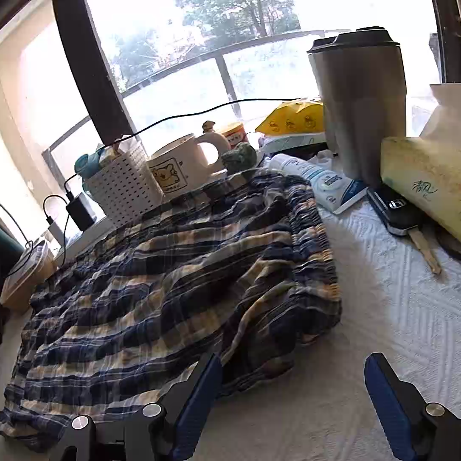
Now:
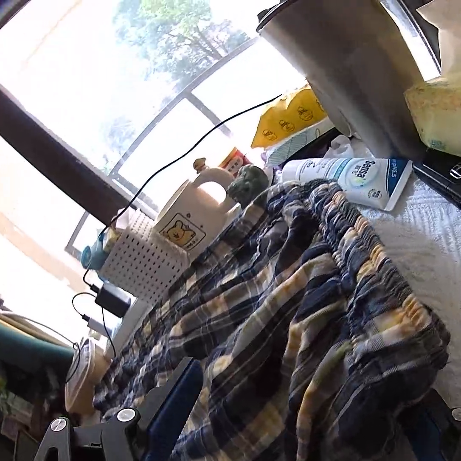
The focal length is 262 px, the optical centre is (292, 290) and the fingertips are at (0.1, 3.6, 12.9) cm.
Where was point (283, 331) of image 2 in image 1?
[243, 264]
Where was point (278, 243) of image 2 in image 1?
[251, 211]
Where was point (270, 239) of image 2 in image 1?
[245, 205]
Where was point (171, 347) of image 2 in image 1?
[135, 258]
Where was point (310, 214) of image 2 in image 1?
[286, 202]
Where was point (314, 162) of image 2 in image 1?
[298, 161]
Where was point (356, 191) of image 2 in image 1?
[319, 193]
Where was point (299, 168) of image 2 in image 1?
[285, 161]
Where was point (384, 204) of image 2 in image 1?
[335, 208]
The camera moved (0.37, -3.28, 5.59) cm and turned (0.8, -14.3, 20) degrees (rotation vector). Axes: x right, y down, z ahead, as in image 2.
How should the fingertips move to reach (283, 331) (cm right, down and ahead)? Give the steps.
Match in image 1: (243, 264)
Lens distortion: small
With the camera's turn undone = (243, 264) rotated by (-0.8, 14.3, -20) degrees = (303, 275)
Disparity in y = 275 − 331 = -56 px
Pixels from centre = 275 − 290 = -15 px
Depth = (focal length × move down − pixels from centre × move ahead) / disparity = (262 × (-3.28) − (-15) × 5.59) / (-56) = (-859.36 − (-83.85)) / (-56) = -775.51 / (-56) = 13.8 cm
Right of the camera = (x − centre x) × depth / focal length = (283 − 292) × 13.8 / 262 = -0.5 cm
Down from the camera = (y − centre y) × depth / focal length = (331 − 290) × 13.8 / 262 = 2.2 cm
From the fingertips = (right, down, depth) − fingertips = (-0.5, 2.2, 13.8) − (0.1, 3.6, 12.9) = (-0.6, -1.4, 0.9) cm
Between the fingers? maybe
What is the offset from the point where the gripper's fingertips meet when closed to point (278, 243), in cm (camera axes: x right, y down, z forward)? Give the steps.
Match in image 1: (251, 211)
Lens distortion: too large to triangulate
Estimated depth ≈ 17.5 cm
Right of the camera = (x − centre x) × depth / focal length = (278 − 292) × 17.5 / 262 = -0.9 cm
Down from the camera = (y − centre y) × depth / focal length = (243 − 290) × 17.5 / 262 = -3.1 cm
From the fingertips = (right, down, depth) − fingertips = (-0.9, -3.1, 17.5) − (0.1, 3.6, 12.9) = (-1.0, -6.7, 4.6) cm
Between the fingers? no
